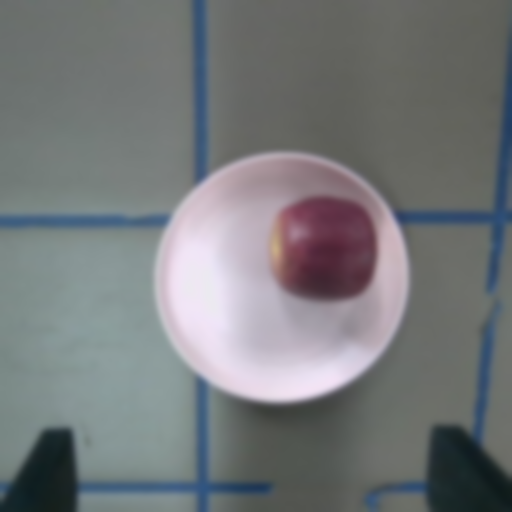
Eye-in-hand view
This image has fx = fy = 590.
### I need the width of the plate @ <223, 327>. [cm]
20

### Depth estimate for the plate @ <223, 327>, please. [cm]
49

